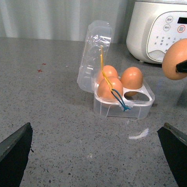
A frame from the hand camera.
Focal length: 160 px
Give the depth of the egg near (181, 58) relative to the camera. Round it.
around 0.23 m
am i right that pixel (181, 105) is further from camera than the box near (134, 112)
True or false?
true
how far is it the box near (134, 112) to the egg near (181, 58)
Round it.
around 0.10 m
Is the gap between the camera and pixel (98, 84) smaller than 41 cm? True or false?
true
